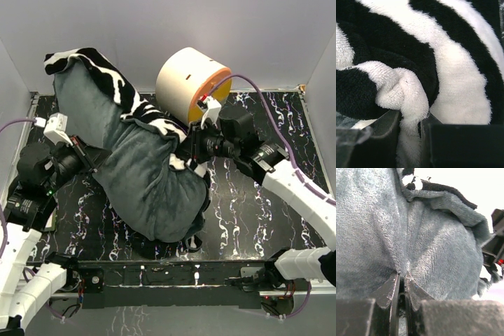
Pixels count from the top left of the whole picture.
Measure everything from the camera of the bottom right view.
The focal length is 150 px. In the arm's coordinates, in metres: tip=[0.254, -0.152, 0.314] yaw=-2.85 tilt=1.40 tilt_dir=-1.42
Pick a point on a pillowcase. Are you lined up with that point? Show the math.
Pillowcase: pixel (346, 231)
Spot straight below the gripper: (401, 271)
Offset right in the picture ~ -0.060 m
Offset up in the picture ~ 0.019 m
Picture right, in the arm's axes = (cos(yaw), sin(yaw)) = (cos(-2.85), sin(-2.85)) = (-0.958, -0.287)
Picture up, in the arm's axes = (-sin(yaw), cos(yaw)) = (0.287, -0.958)
Move = offset right * picture right + offset up * picture up = -0.060 * (-0.958, -0.287) + 0.019 * (0.287, -0.958) = (0.063, -0.001) m
New position = tip + move = (0.254, -0.152) + (0.063, -0.001) = (0.317, -0.153) m
Length of the move = sqrt(0.063**2 + (-0.001)**2) = 0.063 m
Lined up (within 0.02 m)? 0.063 >= 0.02, so no
